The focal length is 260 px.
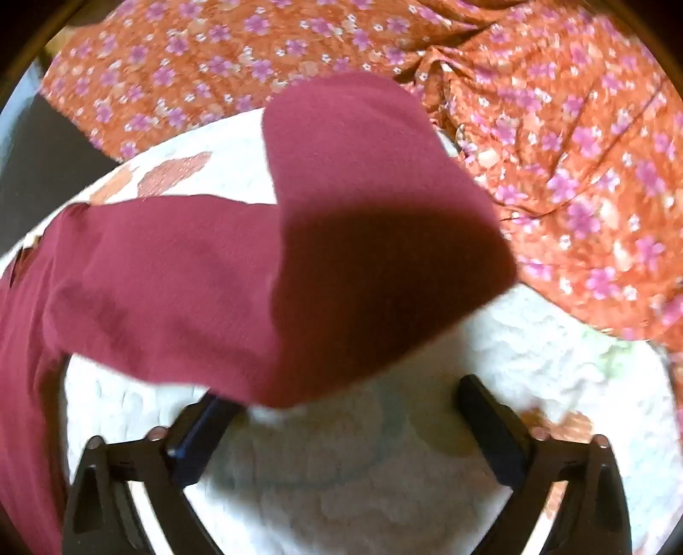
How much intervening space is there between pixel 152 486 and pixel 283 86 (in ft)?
1.422

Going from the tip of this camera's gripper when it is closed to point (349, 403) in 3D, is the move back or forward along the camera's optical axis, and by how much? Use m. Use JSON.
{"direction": "back", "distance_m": 0.029}

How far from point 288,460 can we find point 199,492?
4.4 centimetres

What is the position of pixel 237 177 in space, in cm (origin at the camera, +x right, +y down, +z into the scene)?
(-7.5, -9.0, 16.3)

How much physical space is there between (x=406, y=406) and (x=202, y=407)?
0.078 metres

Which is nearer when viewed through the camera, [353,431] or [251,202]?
[353,431]

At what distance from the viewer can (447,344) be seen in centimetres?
11.0

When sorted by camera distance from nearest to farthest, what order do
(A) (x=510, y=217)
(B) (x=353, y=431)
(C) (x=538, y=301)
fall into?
(B) (x=353, y=431)
(C) (x=538, y=301)
(A) (x=510, y=217)

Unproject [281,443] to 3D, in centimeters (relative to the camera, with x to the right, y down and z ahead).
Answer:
(-2.4, 5.6, 9.2)

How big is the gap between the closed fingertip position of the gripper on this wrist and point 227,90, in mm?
402

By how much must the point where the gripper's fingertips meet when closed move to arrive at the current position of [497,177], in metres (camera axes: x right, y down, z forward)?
(0.114, -0.130, 0.027)

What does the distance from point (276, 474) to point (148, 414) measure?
0.223 feet

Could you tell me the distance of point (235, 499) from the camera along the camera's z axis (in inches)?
3.05

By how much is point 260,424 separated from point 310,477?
1.17 inches

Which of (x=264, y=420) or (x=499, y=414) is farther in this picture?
(x=264, y=420)

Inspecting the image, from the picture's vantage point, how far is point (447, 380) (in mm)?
102

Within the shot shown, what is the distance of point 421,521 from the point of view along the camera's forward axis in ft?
0.236

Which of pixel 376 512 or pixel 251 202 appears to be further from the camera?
pixel 251 202

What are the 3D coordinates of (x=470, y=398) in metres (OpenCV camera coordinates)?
(0.049, 0.037, 0.089)

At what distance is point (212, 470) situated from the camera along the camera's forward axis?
83 mm

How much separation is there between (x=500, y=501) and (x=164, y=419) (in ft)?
0.493

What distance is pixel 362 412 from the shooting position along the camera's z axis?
0.323ft

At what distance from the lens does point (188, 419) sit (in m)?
0.071

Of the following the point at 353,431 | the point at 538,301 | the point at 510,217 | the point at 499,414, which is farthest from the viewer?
the point at 510,217

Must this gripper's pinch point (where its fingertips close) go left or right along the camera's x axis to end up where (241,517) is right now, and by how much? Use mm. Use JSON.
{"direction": "left", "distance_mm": 41}

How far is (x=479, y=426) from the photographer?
0.080 metres

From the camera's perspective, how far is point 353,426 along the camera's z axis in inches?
3.75
